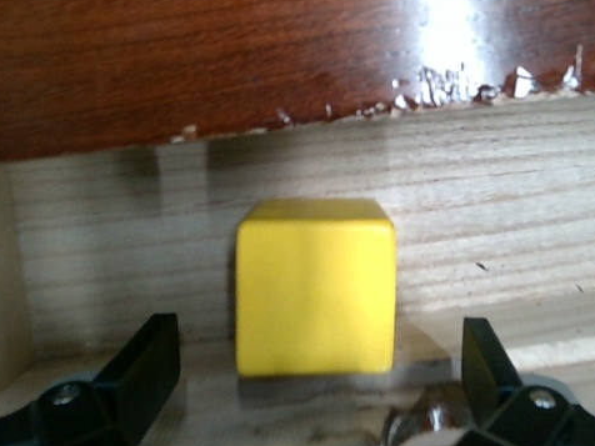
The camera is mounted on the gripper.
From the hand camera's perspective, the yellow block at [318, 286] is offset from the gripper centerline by 2.1 centimetres up.
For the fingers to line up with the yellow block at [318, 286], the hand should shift 0.1 centimetres left.
